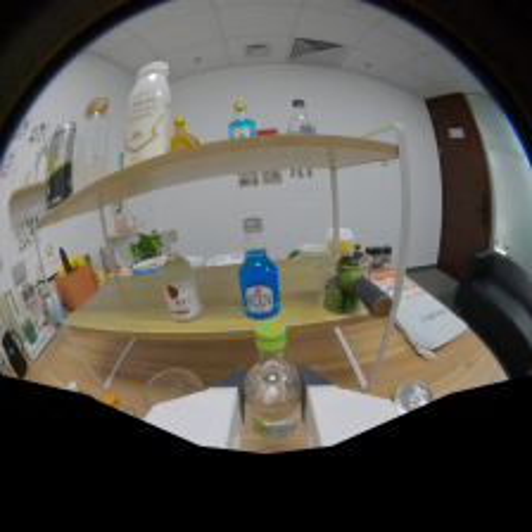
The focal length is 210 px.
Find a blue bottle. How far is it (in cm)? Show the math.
Location: (260, 281)
Endpoints: (240, 270), (276, 267)
Size in the image = √((276 - 240)² + (270 - 267)²) = 36 px
True size ≈ 3.4 cm
Depth = focal length · true size / size in the image = 210 · 3.4 / 36 = 19.8 cm
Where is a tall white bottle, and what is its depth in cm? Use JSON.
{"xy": [148, 117], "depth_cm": 13.2}
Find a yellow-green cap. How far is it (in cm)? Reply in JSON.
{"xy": [269, 336], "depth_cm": 9.9}
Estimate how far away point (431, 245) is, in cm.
210.3
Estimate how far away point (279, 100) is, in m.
1.53
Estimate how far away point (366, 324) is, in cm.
40.7
